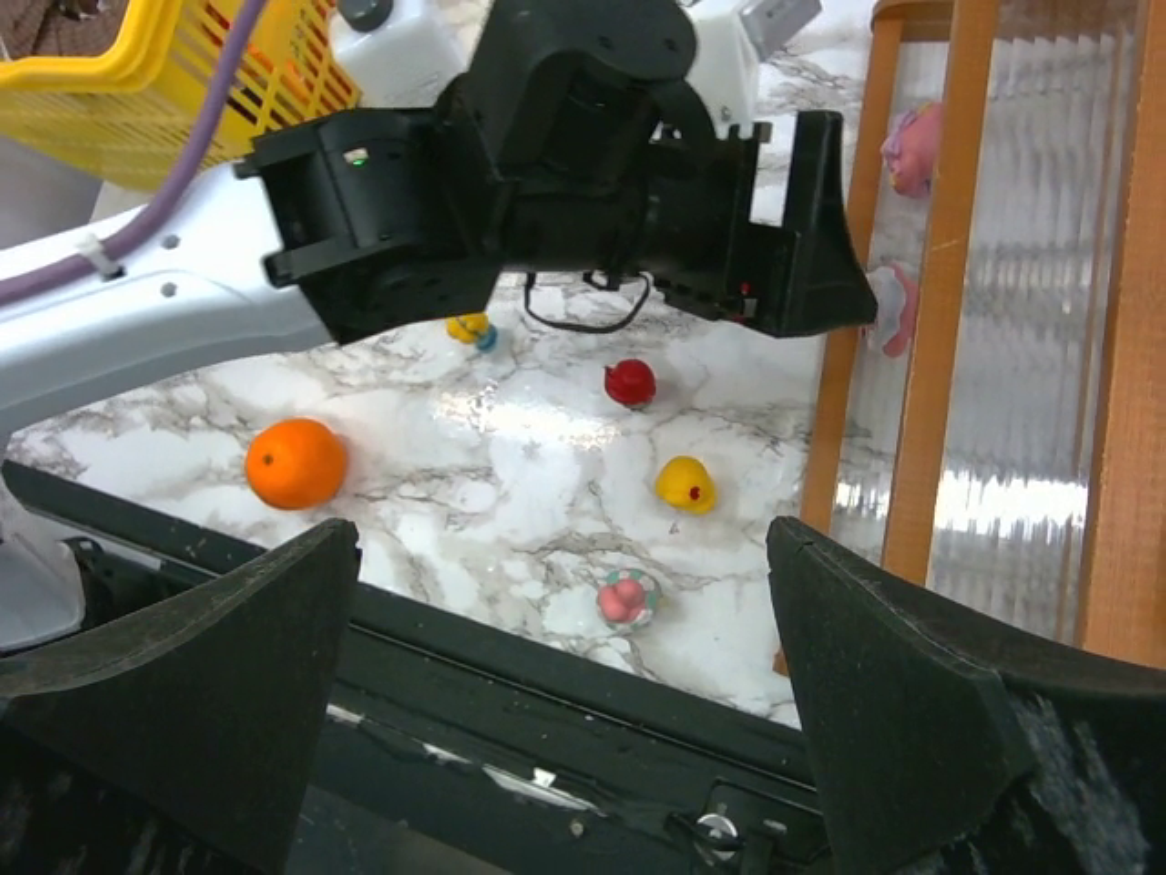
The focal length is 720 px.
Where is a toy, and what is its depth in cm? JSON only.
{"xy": [685, 487], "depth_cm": 47.5}
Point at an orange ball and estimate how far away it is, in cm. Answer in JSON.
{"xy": [297, 460], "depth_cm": 55.4}
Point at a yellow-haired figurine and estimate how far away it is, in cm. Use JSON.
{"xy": [470, 332], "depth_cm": 55.3}
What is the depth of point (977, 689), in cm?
6.8
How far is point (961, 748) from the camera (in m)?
0.072
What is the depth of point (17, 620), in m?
0.433
